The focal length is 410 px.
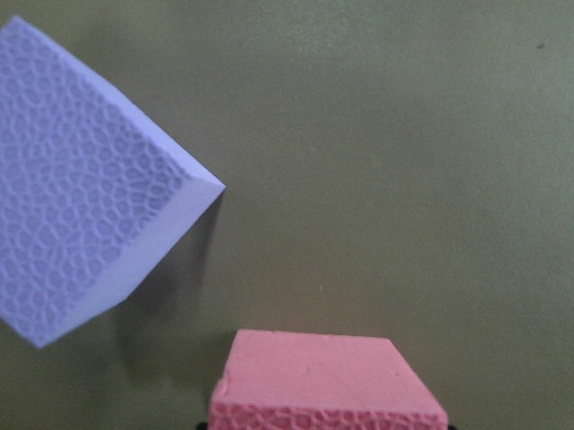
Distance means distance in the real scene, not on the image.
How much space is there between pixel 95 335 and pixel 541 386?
0.180 metres

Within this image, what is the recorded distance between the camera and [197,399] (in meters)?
0.165

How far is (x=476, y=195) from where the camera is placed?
6.50 inches

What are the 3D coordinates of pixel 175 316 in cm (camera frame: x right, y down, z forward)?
(-4.5, 4.1, 16.5)

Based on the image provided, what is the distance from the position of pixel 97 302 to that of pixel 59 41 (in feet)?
0.351

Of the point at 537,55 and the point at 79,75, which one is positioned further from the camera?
the point at 537,55

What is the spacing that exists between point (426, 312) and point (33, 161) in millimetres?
144

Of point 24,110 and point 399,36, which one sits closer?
point 24,110

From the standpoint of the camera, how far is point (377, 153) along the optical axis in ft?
0.539

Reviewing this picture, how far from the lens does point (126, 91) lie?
16.3 cm

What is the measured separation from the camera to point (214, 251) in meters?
0.164

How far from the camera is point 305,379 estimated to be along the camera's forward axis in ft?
0.397

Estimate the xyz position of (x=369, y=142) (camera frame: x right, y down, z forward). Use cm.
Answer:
(3.2, -2.8, 16.4)

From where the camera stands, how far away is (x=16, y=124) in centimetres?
10.4

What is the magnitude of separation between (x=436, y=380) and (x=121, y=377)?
0.126m

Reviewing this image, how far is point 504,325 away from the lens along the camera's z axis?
6.55 inches

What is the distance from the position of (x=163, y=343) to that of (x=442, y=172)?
0.427ft

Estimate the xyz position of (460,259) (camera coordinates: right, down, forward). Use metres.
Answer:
(0.069, 0.018, 0.166)

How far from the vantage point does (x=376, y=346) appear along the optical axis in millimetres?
156

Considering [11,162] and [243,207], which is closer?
[11,162]
